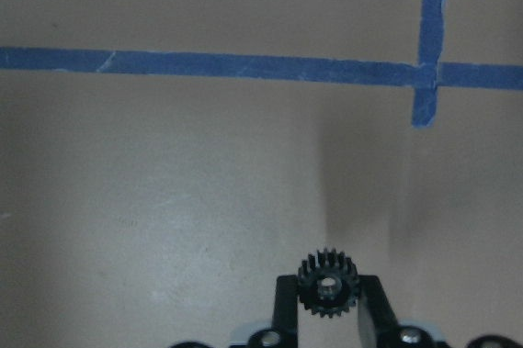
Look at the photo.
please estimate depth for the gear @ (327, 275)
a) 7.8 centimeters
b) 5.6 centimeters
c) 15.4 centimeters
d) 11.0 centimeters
c)
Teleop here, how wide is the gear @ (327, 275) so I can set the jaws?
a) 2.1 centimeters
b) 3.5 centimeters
a)
